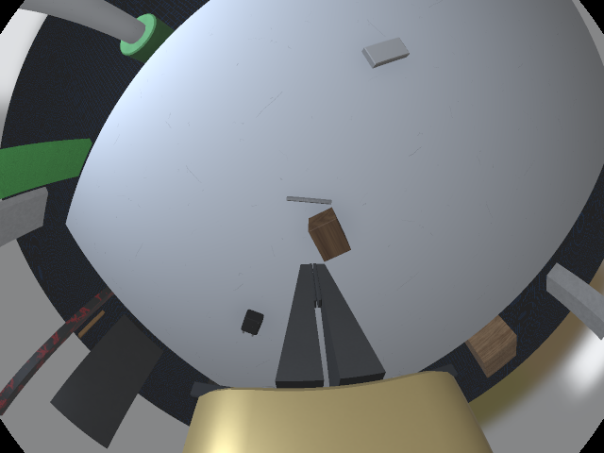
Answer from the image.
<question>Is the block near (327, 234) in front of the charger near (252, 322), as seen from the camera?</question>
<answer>Yes.</answer>
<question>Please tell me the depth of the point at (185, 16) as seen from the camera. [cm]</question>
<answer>84.5 centimetres.</answer>
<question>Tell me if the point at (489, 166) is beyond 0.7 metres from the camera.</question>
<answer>No.</answer>
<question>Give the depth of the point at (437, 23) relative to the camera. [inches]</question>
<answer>8.2 inches.</answer>
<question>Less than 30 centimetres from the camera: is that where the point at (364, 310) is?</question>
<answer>No.</answer>
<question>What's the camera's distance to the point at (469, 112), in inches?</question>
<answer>10.2 inches.</answer>
